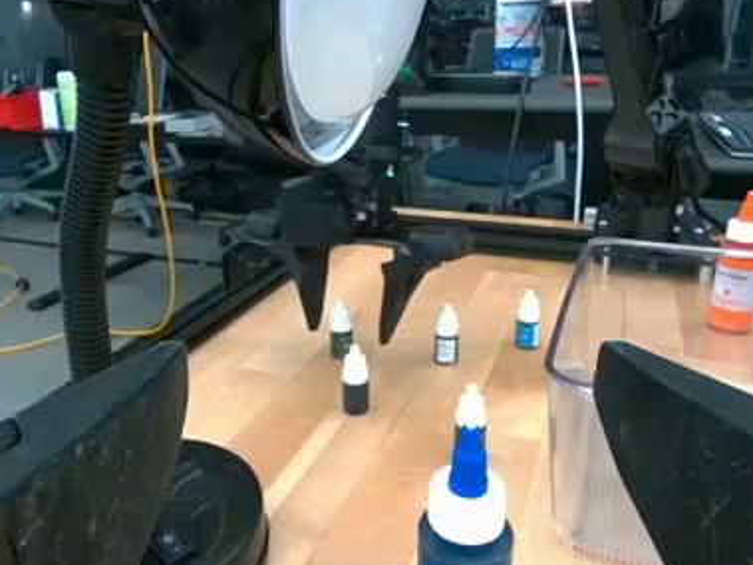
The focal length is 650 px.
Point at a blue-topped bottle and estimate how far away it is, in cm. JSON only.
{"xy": [463, 528], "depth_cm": 21.5}
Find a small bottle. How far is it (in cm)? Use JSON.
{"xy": [738, 273], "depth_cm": 44.6}
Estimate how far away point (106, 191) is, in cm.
26.2
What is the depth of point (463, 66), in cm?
115.1
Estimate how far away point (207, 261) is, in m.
2.295
